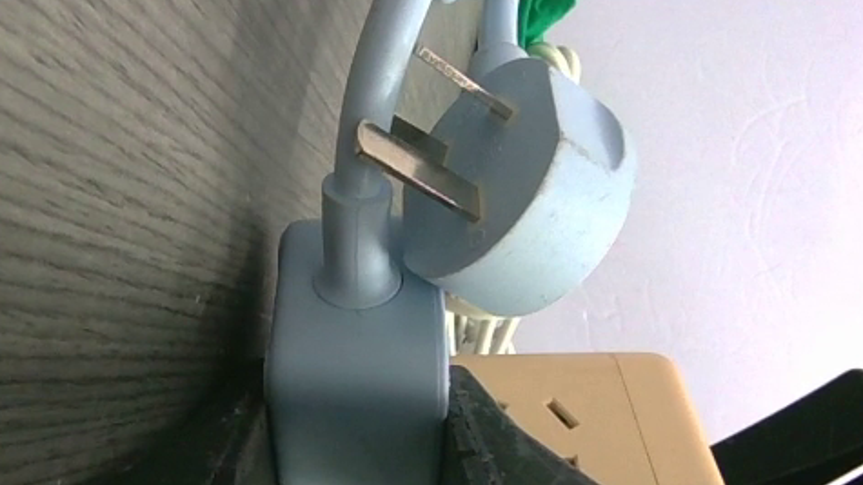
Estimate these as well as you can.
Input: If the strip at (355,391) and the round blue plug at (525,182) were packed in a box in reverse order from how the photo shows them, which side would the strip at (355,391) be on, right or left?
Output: Right
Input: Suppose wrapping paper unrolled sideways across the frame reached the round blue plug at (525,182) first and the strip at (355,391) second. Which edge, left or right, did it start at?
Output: Right
